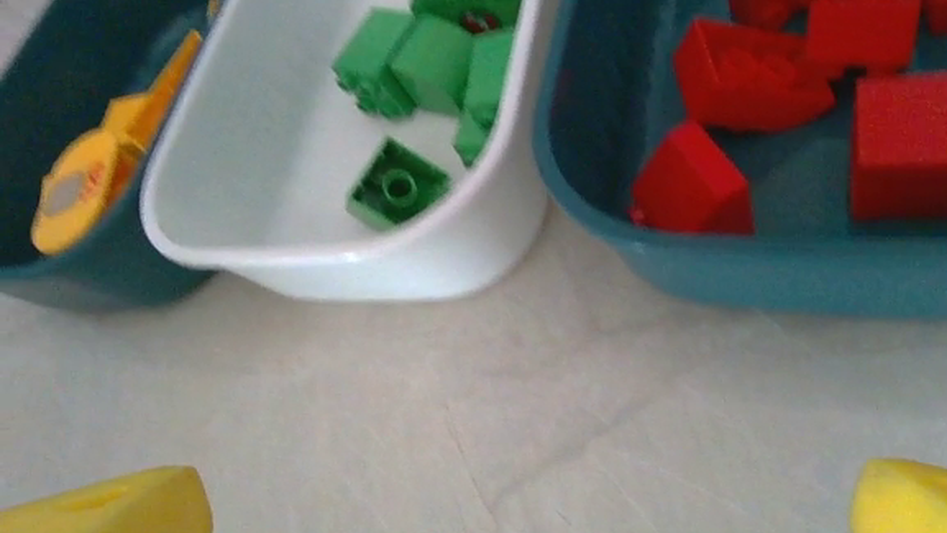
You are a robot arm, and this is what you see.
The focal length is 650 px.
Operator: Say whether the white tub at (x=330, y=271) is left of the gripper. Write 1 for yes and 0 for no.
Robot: 1
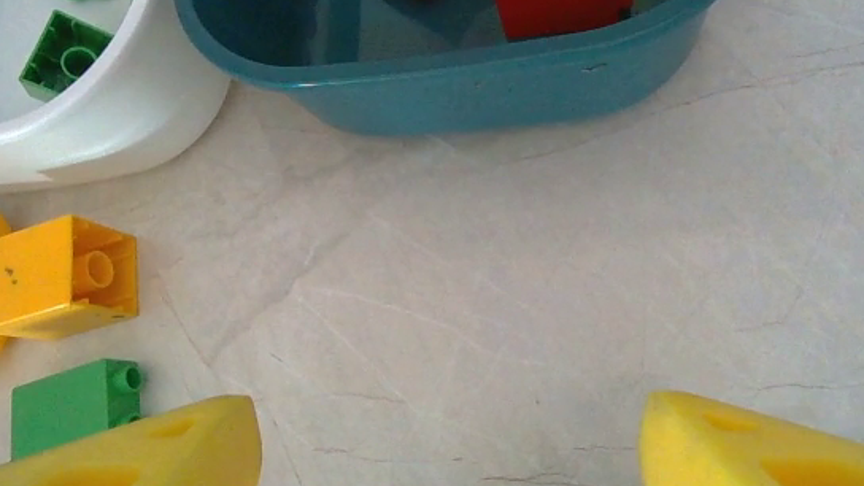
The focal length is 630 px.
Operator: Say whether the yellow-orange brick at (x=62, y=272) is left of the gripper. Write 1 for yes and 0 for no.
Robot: 1
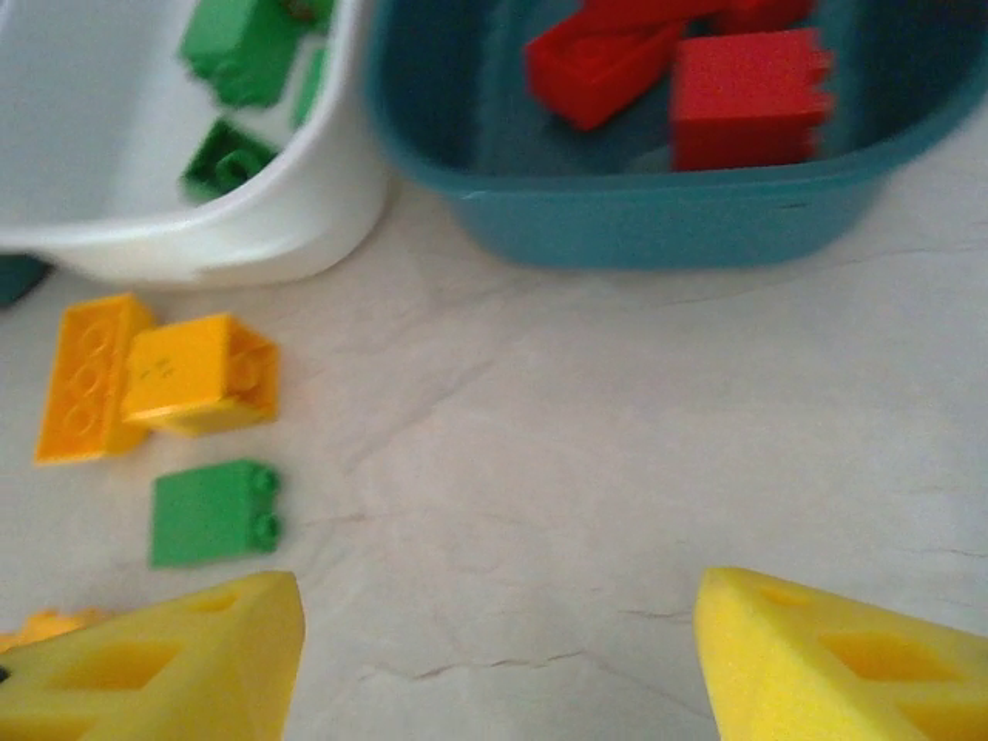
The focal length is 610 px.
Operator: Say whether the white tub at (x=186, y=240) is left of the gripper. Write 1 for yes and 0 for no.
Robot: 1
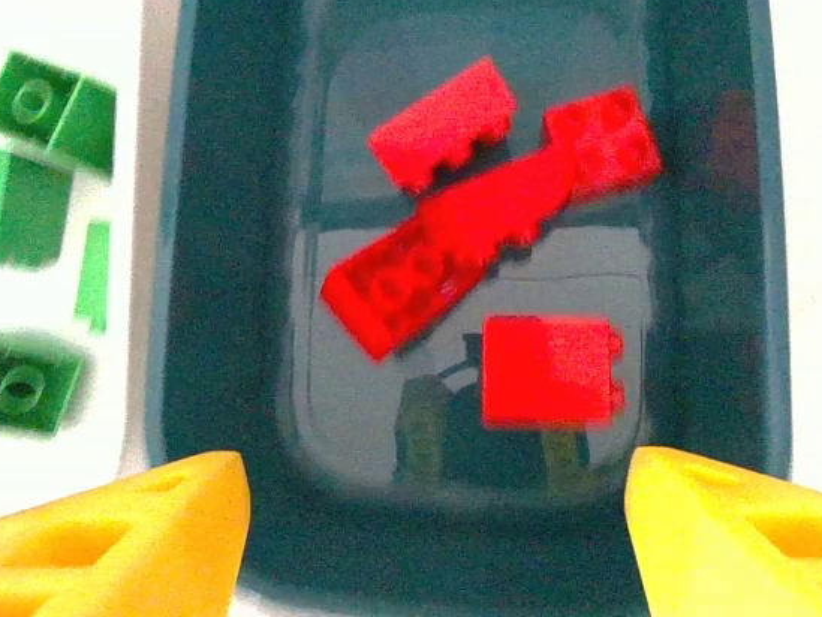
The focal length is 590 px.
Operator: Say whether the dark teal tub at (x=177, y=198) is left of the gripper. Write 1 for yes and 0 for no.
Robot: 1
